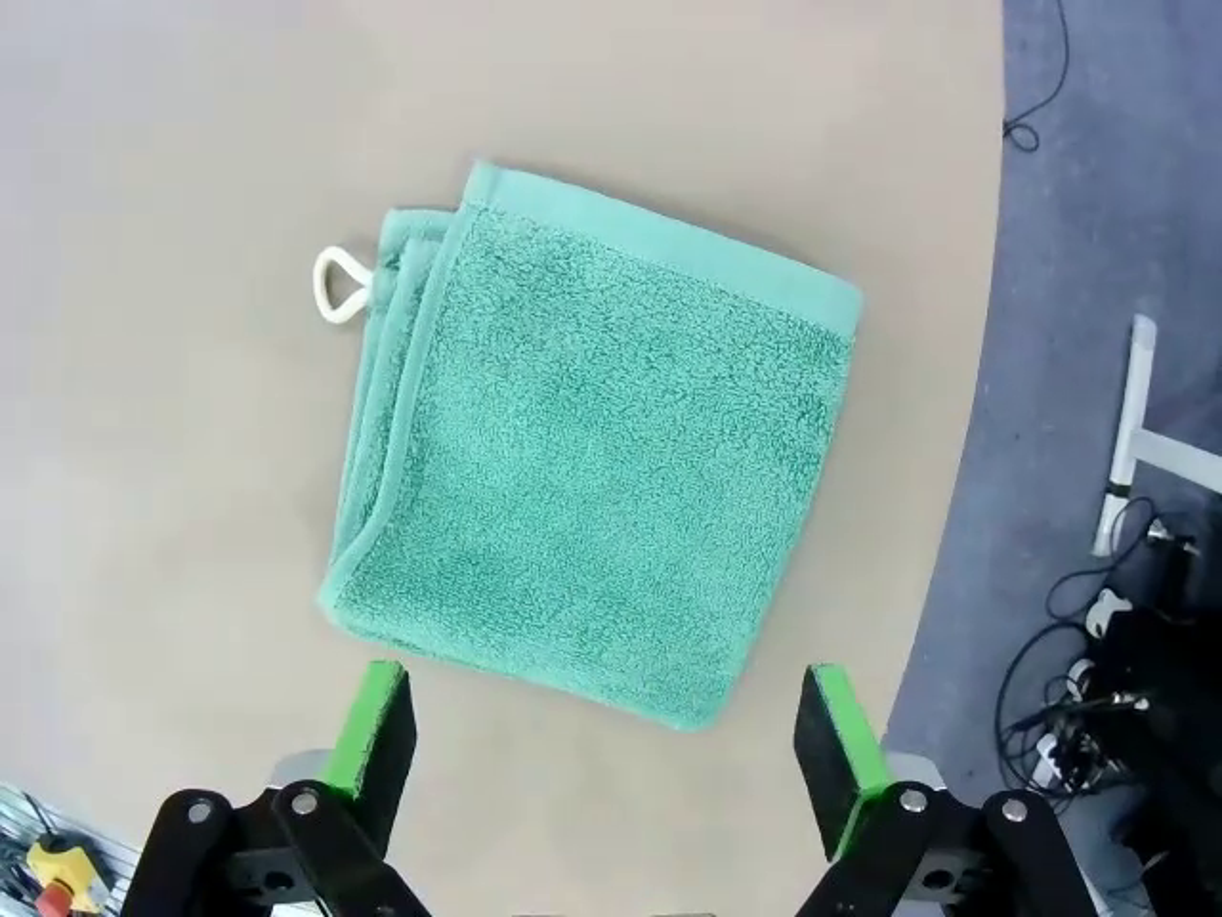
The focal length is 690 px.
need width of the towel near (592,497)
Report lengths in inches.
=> roughly 7.0 in
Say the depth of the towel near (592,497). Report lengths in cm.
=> roughly 24.8 cm
